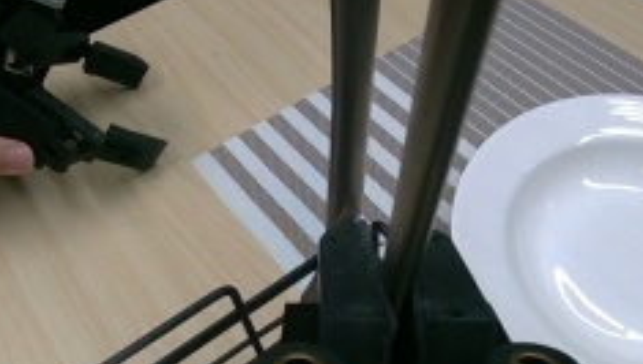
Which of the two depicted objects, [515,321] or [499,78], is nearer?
[515,321]

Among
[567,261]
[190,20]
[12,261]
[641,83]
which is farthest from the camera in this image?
[190,20]

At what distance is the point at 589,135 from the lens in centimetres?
34.9

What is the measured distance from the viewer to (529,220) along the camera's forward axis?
1.091 ft

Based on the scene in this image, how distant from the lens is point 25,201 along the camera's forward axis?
0.38 meters

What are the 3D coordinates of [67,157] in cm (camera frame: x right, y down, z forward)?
(-14.3, -1.3, 33.7)

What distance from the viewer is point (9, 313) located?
12.96 inches

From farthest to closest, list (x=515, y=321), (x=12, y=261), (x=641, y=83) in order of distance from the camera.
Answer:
1. (x=641, y=83)
2. (x=12, y=261)
3. (x=515, y=321)

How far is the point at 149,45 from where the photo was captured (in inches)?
18.70

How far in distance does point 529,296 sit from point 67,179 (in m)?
0.29

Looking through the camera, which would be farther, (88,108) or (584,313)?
(88,108)

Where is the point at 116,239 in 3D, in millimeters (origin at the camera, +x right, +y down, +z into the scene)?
(-124, 35, 358)

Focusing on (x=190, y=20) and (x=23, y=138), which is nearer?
(x=23, y=138)

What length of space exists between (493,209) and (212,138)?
194mm

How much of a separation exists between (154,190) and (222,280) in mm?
84

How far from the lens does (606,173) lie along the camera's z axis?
0.35 meters

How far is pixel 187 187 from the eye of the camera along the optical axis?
38.1 cm

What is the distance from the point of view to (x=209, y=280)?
33.6cm

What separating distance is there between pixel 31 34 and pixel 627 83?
38.1 cm

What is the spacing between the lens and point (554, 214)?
0.34 metres

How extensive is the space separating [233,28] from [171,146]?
0.418 feet

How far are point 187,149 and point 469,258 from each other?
20.4 centimetres

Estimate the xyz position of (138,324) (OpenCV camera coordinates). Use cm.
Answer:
(-10.0, 7.8, 32.1)
